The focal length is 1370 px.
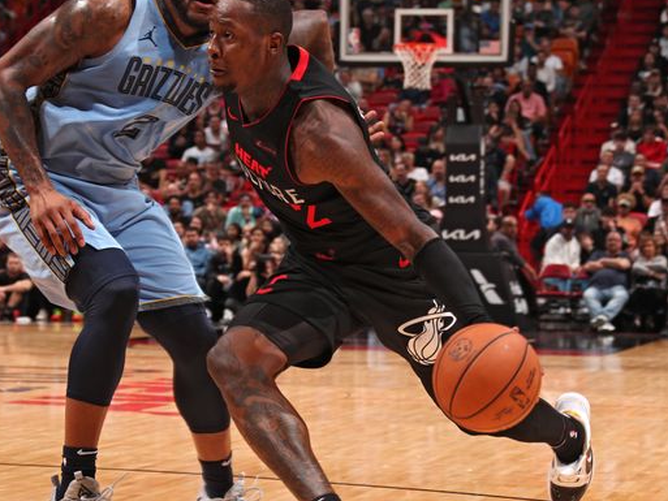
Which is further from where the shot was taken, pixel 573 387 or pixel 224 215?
pixel 224 215

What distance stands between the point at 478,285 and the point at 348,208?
841 centimetres

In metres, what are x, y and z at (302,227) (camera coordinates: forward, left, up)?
(4.02, 0.09, 0.07)

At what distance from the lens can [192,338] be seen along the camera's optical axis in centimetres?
422

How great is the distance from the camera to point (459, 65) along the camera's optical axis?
13436mm

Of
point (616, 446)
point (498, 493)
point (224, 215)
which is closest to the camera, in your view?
point (498, 493)

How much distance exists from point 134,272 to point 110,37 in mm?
734

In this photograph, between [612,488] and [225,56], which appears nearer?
[225,56]

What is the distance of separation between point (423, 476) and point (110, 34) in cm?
224

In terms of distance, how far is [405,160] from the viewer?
1624 cm

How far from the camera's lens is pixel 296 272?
409cm

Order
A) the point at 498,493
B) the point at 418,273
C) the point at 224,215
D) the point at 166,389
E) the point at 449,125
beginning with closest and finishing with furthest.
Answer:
the point at 418,273 → the point at 498,493 → the point at 166,389 → the point at 449,125 → the point at 224,215

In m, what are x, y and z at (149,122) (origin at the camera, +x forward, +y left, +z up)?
(4.34, 0.58, 0.40)

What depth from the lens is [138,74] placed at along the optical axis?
4.24 m

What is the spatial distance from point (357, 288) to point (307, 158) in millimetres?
515

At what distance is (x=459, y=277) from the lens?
357cm

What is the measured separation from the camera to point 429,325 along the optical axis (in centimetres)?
395

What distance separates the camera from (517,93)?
60.2ft

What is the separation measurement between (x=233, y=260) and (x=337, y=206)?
464 inches

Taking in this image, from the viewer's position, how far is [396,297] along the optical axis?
3.99m

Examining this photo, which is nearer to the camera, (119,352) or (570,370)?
(119,352)

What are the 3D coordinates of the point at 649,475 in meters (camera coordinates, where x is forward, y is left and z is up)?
(5.46, -1.26, -0.90)

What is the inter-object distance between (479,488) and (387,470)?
1.74ft
